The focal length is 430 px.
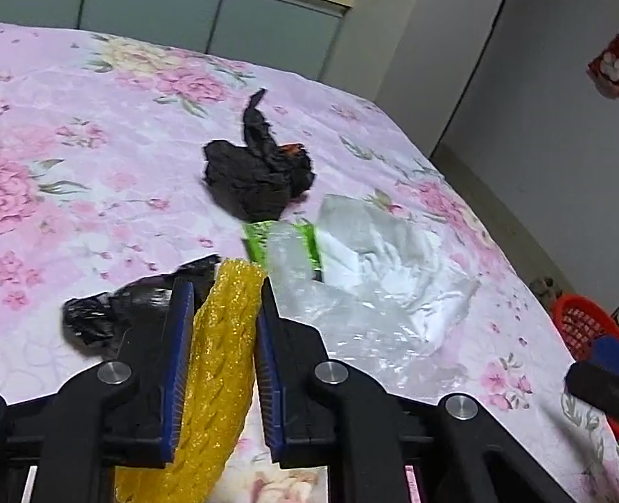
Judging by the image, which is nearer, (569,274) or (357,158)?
(357,158)

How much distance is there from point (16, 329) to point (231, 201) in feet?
0.590

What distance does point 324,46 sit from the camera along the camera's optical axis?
3.863 ft

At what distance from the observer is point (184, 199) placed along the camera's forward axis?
287 mm

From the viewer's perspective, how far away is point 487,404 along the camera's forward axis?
0.256m

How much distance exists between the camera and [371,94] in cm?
107.3

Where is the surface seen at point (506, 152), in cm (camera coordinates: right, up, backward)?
(113.5, 50.3, -219.2)

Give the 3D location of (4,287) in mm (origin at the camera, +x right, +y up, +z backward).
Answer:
(-152, -24, -177)

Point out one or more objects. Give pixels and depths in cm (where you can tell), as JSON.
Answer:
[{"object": "crumpled black bag", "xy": [258, 172], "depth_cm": 27.3}, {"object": "small black bag", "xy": [99, 318], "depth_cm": 17.1}, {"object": "yellow foam net sleeve", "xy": [210, 394]}, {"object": "green wrapper", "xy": [286, 245]}]

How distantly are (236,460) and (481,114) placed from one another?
99.87 inches

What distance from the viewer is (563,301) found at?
0.438 metres

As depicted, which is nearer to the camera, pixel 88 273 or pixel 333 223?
pixel 88 273

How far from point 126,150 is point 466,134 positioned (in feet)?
8.106

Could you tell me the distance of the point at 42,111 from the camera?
28.5cm

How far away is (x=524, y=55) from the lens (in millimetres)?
1978

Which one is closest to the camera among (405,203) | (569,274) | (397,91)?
(405,203)

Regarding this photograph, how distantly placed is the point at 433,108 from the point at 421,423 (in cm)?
122.2

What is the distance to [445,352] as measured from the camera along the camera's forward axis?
28.0cm
